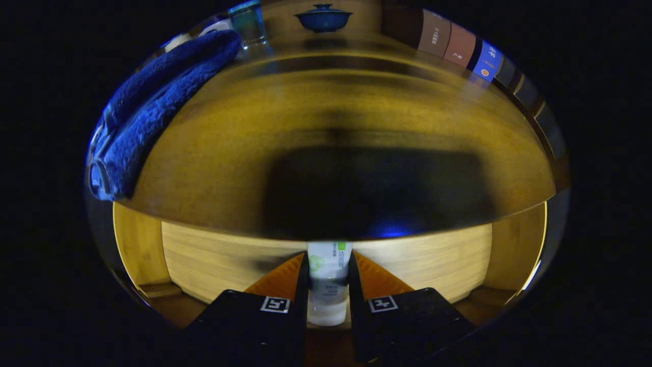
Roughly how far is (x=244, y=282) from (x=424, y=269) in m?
0.18

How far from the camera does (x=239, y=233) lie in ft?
0.41

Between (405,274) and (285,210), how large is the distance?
5.05 inches

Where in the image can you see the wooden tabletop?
[331, 116]

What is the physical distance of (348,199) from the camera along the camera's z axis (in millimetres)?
120

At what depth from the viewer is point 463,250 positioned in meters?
0.12

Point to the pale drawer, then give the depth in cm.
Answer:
(213, 260), 13.4 cm

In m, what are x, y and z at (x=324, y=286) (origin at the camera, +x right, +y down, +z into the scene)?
(-0.005, 0.088, 0.111)

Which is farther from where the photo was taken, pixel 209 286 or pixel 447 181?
pixel 209 286

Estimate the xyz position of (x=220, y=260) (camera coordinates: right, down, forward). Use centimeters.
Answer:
(-11.6, 8.5, 13.4)

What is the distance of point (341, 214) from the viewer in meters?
0.12

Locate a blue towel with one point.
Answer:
[153,107]

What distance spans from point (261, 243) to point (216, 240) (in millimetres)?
55

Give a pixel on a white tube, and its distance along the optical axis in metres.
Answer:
(328,278), 0.112 metres

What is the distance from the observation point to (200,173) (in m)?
0.12

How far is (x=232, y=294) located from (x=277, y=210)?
7.9 centimetres

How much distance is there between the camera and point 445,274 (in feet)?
0.41

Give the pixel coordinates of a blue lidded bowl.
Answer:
(323, 18)

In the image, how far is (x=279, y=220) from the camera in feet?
0.40

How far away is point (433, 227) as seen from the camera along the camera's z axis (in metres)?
0.12
